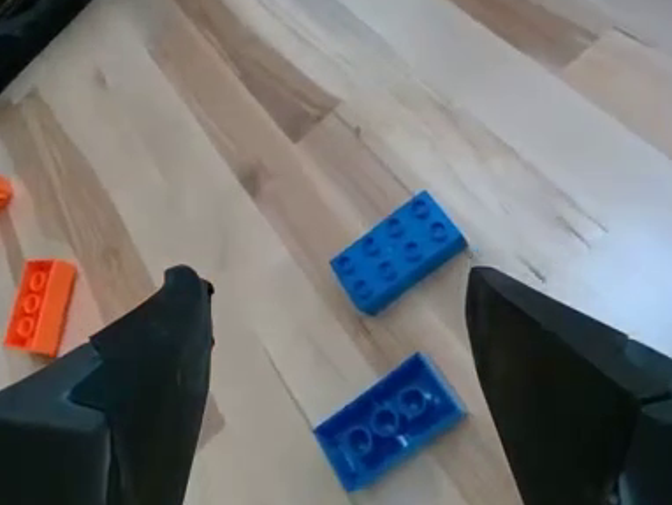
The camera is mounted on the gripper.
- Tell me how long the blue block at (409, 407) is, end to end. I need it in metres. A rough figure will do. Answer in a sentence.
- I'd say 0.06 meters.
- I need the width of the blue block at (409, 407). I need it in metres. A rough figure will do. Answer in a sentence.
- That'd be about 0.03 meters.
